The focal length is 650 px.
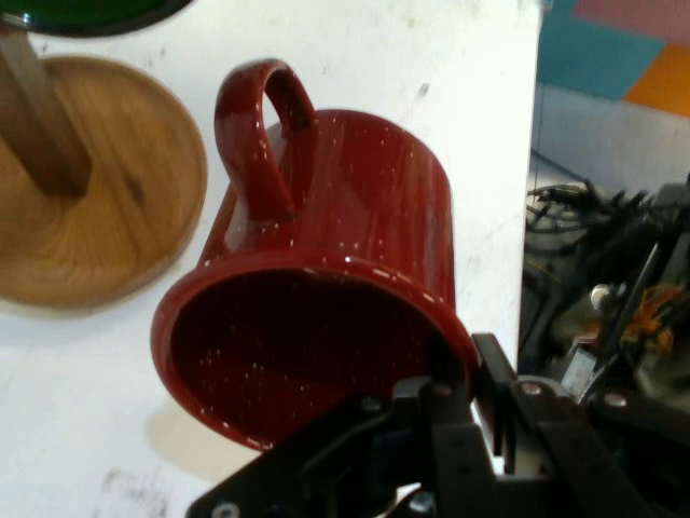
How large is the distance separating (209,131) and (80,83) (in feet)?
0.246

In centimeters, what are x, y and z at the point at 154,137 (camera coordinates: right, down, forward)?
(-10.7, -6.8, 37.0)

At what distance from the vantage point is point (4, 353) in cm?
33.1

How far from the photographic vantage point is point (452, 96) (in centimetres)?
40.7

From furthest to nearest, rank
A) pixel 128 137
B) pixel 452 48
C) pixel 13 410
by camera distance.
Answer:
pixel 452 48 → pixel 128 137 → pixel 13 410

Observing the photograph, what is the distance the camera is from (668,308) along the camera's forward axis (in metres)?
0.659

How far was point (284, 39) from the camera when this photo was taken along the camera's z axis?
0.410 meters

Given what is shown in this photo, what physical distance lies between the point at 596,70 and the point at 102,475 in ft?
3.510

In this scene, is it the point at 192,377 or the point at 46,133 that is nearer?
the point at 192,377

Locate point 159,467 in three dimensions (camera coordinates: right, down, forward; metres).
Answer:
(-0.090, 0.102, 0.319)

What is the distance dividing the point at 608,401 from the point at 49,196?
0.306 metres

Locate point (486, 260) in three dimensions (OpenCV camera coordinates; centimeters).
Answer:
(8.0, 0.1, 37.1)

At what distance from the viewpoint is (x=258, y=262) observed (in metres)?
0.150

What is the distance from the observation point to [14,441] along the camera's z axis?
318mm

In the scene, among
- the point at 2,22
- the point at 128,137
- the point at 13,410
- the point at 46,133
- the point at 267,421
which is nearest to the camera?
the point at 2,22

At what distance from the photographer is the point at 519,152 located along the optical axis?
15.64 inches

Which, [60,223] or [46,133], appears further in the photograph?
[60,223]

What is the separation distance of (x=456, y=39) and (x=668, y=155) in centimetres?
92.5

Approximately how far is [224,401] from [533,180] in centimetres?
103.2

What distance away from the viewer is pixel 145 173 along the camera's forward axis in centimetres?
36.2

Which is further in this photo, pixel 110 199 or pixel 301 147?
pixel 110 199

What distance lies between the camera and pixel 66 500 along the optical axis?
31.1 cm

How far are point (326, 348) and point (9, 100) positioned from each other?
16.0 cm
